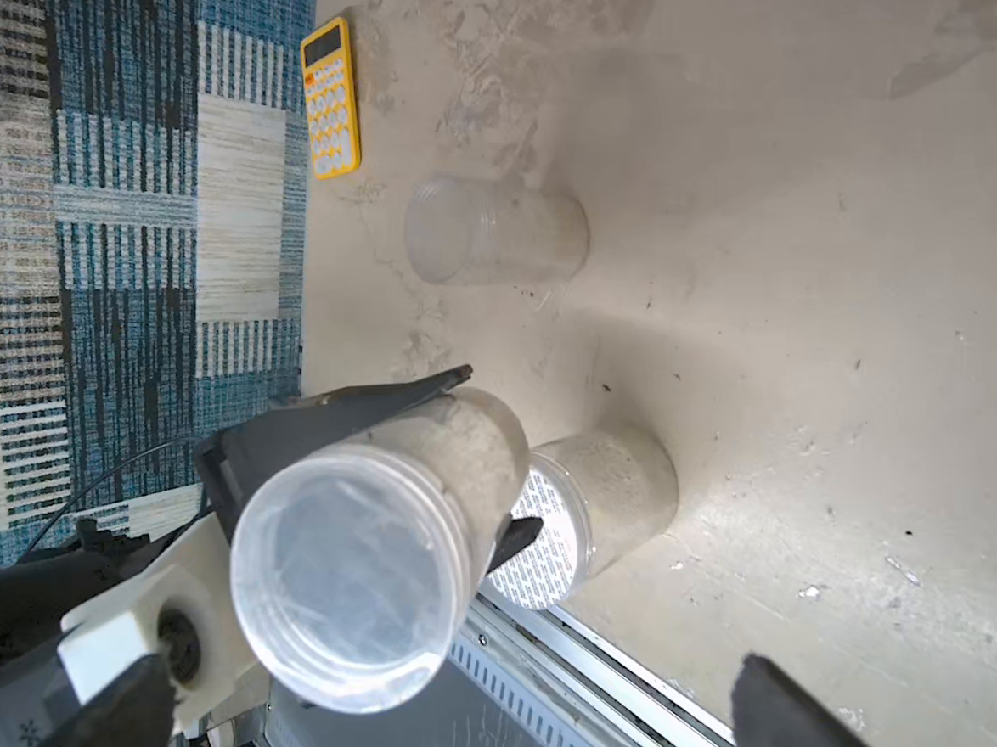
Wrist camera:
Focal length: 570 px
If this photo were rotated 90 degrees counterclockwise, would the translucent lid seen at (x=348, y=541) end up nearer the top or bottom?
bottom
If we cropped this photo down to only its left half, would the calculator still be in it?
yes
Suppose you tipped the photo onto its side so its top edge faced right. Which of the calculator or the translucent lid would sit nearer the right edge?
the calculator
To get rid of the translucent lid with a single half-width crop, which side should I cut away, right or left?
left
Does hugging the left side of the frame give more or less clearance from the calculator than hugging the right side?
less
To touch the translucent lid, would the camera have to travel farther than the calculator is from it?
no
